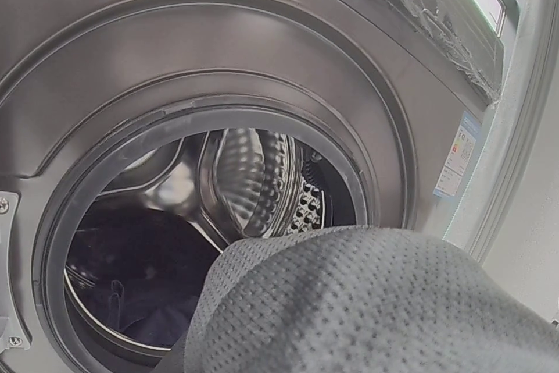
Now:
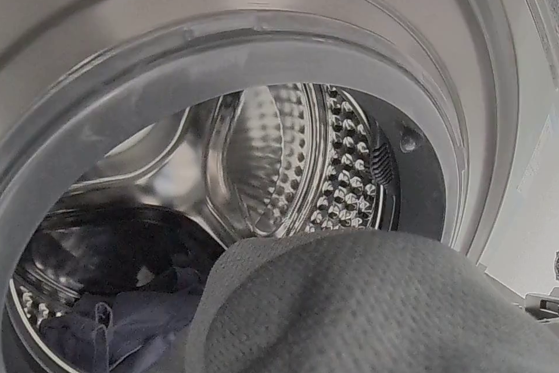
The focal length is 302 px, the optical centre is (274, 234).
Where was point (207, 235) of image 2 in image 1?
[202, 237]
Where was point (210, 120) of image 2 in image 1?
[201, 147]
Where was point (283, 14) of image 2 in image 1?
[205, 98]
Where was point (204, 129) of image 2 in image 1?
[198, 153]
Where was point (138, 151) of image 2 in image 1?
[145, 169]
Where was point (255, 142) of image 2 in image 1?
[242, 163]
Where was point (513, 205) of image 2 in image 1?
[436, 199]
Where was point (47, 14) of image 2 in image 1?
[104, 106]
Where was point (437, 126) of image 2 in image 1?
[318, 142]
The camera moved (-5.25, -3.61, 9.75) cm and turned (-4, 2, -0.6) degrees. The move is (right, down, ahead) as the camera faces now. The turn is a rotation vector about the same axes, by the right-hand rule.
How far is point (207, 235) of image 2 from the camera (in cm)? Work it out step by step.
In image 1: (202, 237)
Lens distortion: small
With the camera's turn undone = (202, 237) rotated by (4, -2, 0.6) degrees = (191, 215)
Disparity in y = 215 - 235 = -20 px
Pixels from centre = 215 - 234 = -19 px
Depth = (focal length × move down - pixels from centre × move ahead) / disparity = (302 × (-3.61) - (-19) × 9.75) / (-20) = (-1090.22 - (-185.25)) / (-20) = -904.97 / (-20) = 45.2 cm
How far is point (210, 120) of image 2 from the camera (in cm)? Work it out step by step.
In image 1: (201, 147)
Lens distortion: small
With the camera's turn undone = (201, 147) rotated by (4, -2, 0.6) degrees = (189, 122)
Disparity in x = 189 - 210 = -21 px
Pixels from centre = 189 - 274 = -85 px
Depth = (focal length × move right - pixels from centre × move ahead) / disparity = (302 × (-5.25) - (-85) × 9.75) / (-21) = (-1585.5 - (-828.75)) / (-21) = -756.75 / (-21) = 36.0 cm
